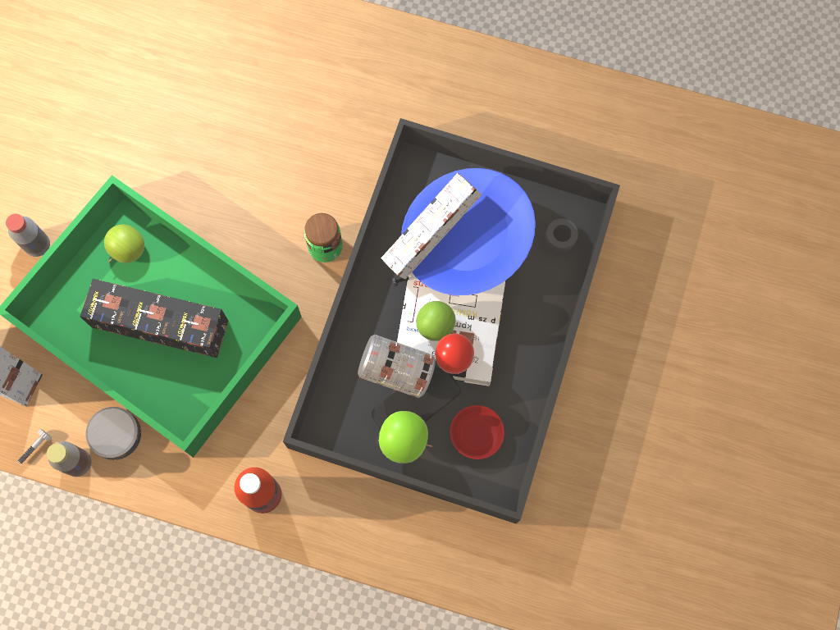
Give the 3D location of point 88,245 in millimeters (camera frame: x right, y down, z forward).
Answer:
(-583, -122, 1898)

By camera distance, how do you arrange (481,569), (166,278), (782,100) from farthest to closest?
(782,100)
(166,278)
(481,569)

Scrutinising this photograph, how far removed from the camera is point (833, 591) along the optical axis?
5.771ft

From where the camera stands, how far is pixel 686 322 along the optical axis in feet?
6.159

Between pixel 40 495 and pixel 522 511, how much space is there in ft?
4.756

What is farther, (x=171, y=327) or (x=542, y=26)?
(x=542, y=26)

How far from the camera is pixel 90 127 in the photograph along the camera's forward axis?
1962 millimetres

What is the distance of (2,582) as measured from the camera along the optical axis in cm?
259.6

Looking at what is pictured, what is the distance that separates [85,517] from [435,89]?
1403 mm

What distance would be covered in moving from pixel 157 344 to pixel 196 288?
11.8 centimetres

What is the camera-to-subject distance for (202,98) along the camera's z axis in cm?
198.0

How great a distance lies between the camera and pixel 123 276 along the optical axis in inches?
74.17

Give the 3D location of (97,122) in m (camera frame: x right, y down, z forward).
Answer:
(-0.587, -0.350, 1.964)

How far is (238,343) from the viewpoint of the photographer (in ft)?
6.083

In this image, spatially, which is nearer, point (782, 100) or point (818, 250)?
point (818, 250)

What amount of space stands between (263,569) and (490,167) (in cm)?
121.6

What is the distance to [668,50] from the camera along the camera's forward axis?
3003 mm

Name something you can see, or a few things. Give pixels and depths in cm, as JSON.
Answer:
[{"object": "bottle", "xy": [257, 490], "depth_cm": 164.1}, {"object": "bowl", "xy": [477, 431], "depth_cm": 181.4}]
